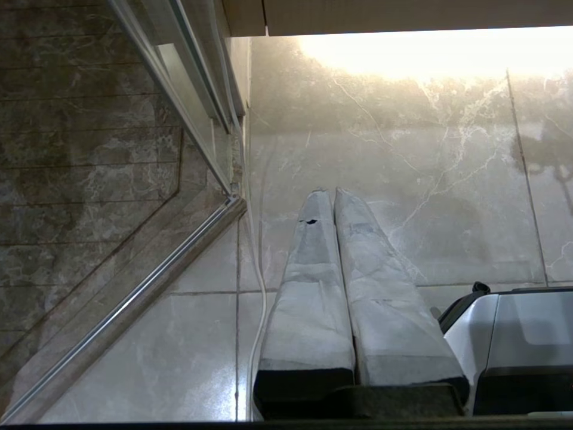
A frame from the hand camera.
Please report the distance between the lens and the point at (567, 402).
It's roughly 0.445 m from the lens.
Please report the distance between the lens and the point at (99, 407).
It's roughly 0.689 m from the lens.
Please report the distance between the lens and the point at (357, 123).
It's roughly 0.827 m from the lens.
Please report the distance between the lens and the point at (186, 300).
It's roughly 0.735 m from the lens.
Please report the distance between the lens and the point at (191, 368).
It's roughly 0.700 m from the lens.
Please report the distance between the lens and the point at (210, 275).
It's roughly 0.748 m from the lens.
